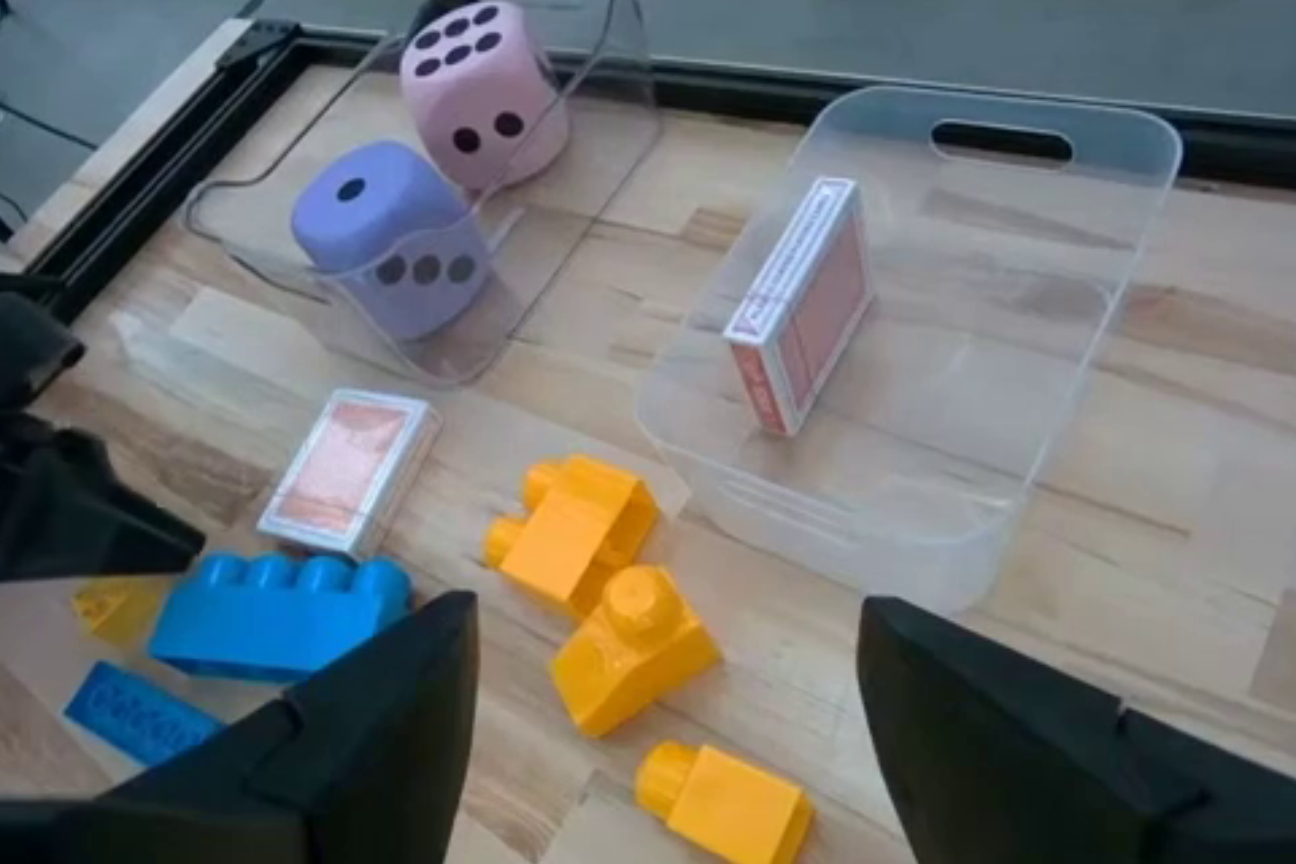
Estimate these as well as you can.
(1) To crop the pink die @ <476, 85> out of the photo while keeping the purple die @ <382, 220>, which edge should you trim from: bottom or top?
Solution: Top.
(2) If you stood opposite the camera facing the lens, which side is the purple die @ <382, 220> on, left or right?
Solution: Right.
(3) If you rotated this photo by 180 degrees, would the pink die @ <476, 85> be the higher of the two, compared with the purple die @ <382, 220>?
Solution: No.
